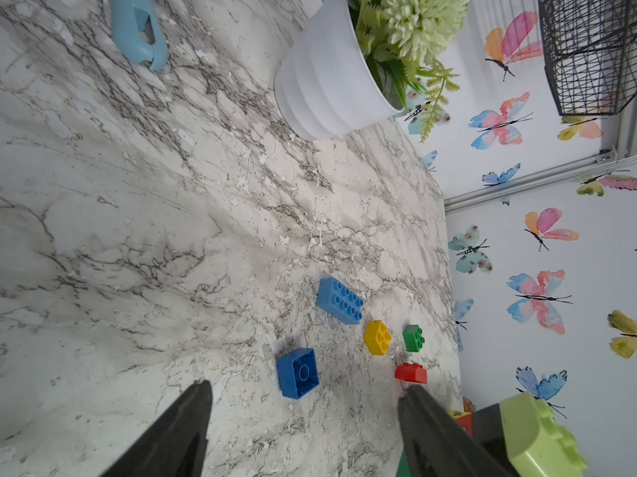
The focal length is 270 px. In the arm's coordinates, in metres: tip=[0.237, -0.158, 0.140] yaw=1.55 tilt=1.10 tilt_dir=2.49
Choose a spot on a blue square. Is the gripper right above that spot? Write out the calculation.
Blue square: at (298, 373)
Spot straight below the gripper: (153, 372)
Offset right in the picture ≈ 0.114 m
Offset up in the picture ≈ -0.008 m
Picture right, in the arm's axes = (cos(yaw), sin(yaw)) = (cos(1.55), sin(1.55)) = (0.021, 1.000)
Picture up, in the arm's axes = (-sin(yaw), cos(yaw)) = (-1.000, 0.021)
Move = offset right · picture right + offset up · picture up = 0.114 · (0.021, 1.000) + (-0.008) · (-1.000, 0.021) = (0.010, 0.114) m
Target = tip + move = (0.237, -0.158) + (0.010, 0.114) = (0.247, -0.044) m
Length of the move = √(0.010² + 0.114²) = 0.114 m
Lined up (within 0.02 m)? 0.114 ≥ 0.02, so no
